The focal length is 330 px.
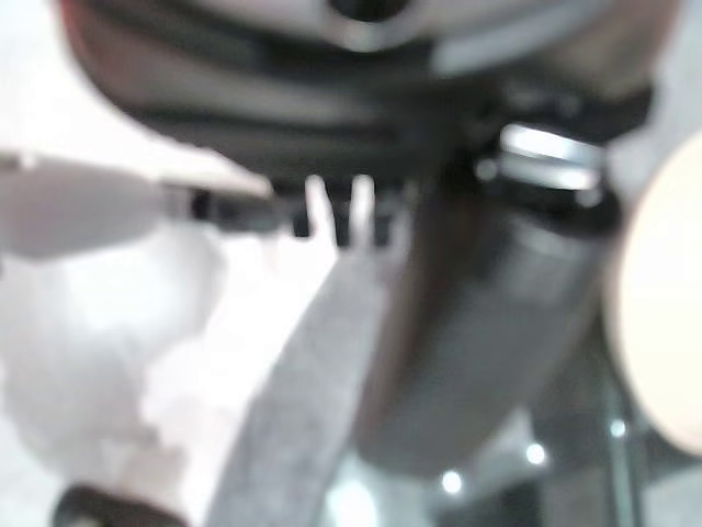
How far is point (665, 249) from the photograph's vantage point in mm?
197

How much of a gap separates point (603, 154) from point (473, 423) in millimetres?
79

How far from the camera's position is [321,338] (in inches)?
17.22

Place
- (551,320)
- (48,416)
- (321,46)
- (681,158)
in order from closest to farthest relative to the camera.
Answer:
(321,46) → (551,320) → (681,158) → (48,416)

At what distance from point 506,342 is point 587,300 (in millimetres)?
18

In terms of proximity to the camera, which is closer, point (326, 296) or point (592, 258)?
point (592, 258)

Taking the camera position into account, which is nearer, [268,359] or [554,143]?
[554,143]

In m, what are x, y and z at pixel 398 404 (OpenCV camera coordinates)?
(0.011, 0.043, 0.112)

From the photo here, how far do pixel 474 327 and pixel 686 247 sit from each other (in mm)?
215

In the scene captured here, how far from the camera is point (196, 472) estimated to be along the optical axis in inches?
16.73

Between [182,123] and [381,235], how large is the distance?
8.3cm

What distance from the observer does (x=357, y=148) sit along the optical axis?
0.061 m

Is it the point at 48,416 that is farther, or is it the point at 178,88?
the point at 48,416

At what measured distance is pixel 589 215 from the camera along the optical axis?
0.198ft

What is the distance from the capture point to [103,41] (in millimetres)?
42

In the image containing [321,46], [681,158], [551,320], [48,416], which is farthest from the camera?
[48,416]

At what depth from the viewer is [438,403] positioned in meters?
0.101

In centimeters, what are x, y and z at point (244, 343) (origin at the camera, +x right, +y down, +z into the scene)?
(-16.0, 8.7, 43.3)

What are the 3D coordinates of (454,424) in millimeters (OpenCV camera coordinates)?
(28, 47, 105)

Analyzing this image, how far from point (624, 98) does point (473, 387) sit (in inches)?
2.72

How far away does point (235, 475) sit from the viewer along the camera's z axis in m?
0.432

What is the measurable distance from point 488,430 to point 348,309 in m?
0.341

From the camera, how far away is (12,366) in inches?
15.11
